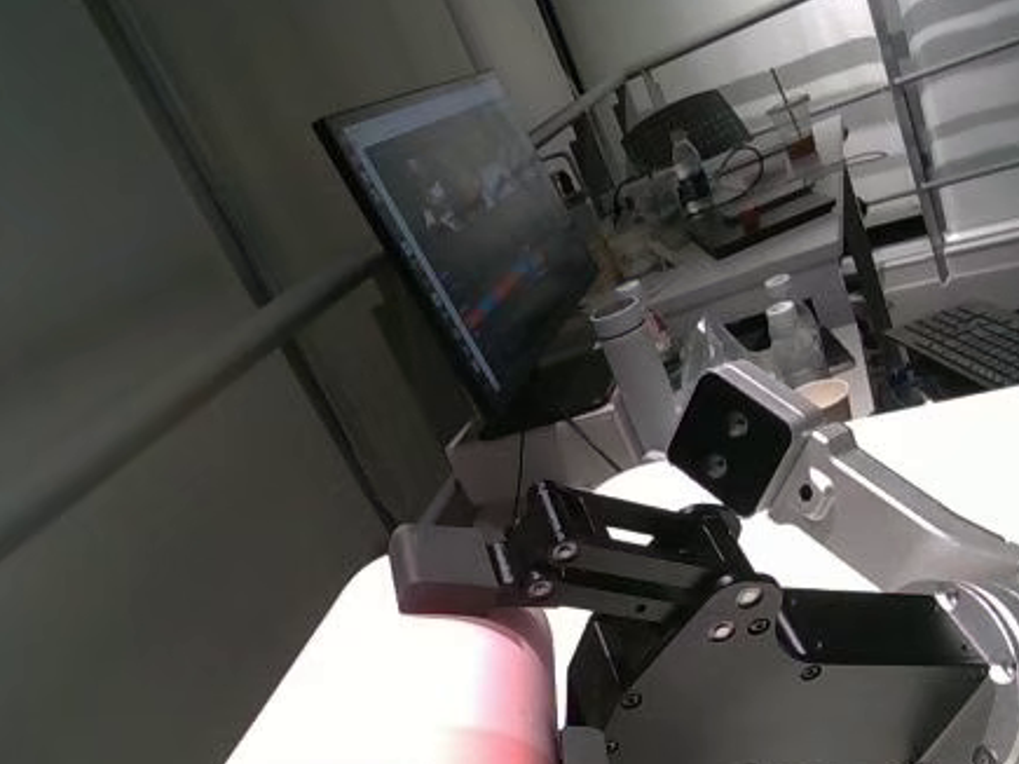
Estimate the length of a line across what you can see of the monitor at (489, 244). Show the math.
Physical size ≈ 35.5 cm
Edges: (402, 96), (546, 340)
Size in the image = √((546 - 402)² + (340 - 96)²) = 283 px
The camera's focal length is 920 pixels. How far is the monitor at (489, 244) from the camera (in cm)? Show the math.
Depth = focal length × physical size / size in the image = 920 × 35.5 / 283 = 115.4 cm
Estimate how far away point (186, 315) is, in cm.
123.2
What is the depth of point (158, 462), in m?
1.112
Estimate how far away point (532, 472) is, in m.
1.269
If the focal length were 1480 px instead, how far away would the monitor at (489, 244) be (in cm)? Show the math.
Depth = focal length × physical size / size in the image = 1480 × 35.5 / 283 = 185.7 cm
